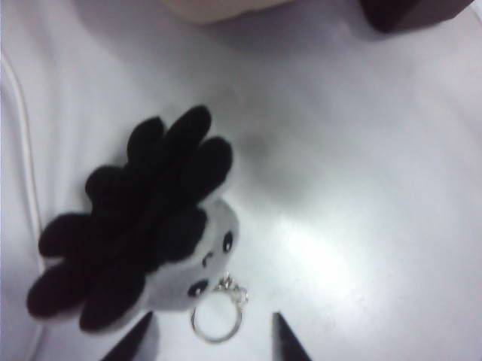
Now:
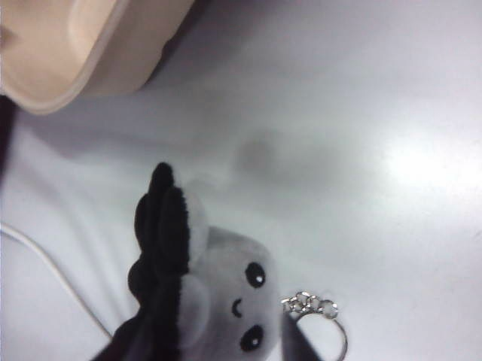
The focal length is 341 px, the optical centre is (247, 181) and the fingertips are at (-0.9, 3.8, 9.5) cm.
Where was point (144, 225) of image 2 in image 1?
[149, 146]
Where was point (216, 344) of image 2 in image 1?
[177, 278]
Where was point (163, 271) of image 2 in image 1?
[176, 200]
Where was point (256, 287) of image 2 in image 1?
[224, 251]
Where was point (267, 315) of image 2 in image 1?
[216, 276]
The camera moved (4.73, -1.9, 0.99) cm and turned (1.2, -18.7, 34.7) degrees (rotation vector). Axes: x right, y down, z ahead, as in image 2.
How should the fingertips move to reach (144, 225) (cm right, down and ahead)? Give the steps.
Same point in image 1: (149, 146)
Lens distortion: small
Corrected for the turn = (149, 146) rotated by (-1.2, 18.7, -34.7) degrees = (256, 181)
Parallax in x = 256 - 144 = 112 px
Pixels from centre = 256 - 247 = 9 px
Depth = (focal length · move right - pixels from centre · move ahead) / parallax = (341 · 4.73 - 9 · 0.99) / 112 = (1612.93 - 8.91) / 112 = 1604.02 / 112 = 14.3 cm
Right of the camera = (x - centre x) · depth / focal length = (144 - 247) · 14.3 / 341 = -4.3 cm
Down from the camera = (y - centre y) · depth / focal length = (225 - 181) · 14.3 / 341 = 1.8 cm
From the fingertips = (right, down, depth) - fingertips = (-4.3, 1.8, 14.3) - (-0.9, 3.8, 9.5) = (-3.4, -2.0, 4.8) cm
Between the fingers? no
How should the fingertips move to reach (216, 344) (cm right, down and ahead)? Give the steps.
Same point in image 1: (177, 278)
Lens distortion: small
Corrected for the turn = (177, 278) rotated by (-1.2, 18.7, -34.7) degrees = (354, 277)
Parallax in x = 354 - 216 = 138 px
Pixels from centre = 354 - 247 = 107 px
Depth = (focal length · move right - pixels from centre · move ahead) / parallax = (341 · 4.73 - 107 · 0.99) / 138 = (1612.93 - 105.93) / 138 = 1507 / 138 = 10.9 cm
Right of the camera = (x - centre x) · depth / focal length = (216 - 247) · 10.9 / 341 = -1.0 cm
Down from the camera = (y - centre y) · depth / focal length = (344 - 181) · 10.9 / 341 = 5.2 cm
From the fingertips = (right, down, depth) - fingertips = (-1.0, 5.2, 10.9) - (-0.9, 3.8, 9.5) = (-0.1, 1.4, 1.4) cm
Between the fingers? no
